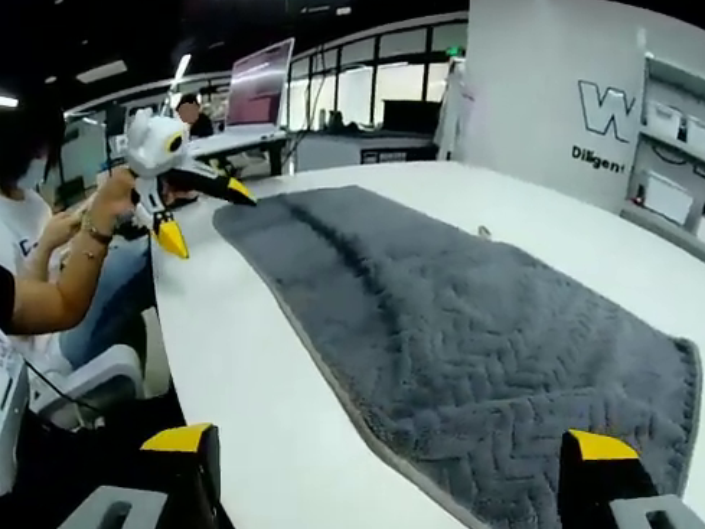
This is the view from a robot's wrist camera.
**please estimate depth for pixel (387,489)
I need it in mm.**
Its depth is about 129 millimeters.

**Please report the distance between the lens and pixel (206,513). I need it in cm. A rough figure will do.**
It's about 5 centimeters away.

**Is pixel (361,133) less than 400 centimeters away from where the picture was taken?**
yep

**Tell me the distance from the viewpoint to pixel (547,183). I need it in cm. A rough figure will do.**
It's roughly 226 centimeters from the lens.

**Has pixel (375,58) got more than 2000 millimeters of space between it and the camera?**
yep

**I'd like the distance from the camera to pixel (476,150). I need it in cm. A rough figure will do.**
262 centimeters from the camera.

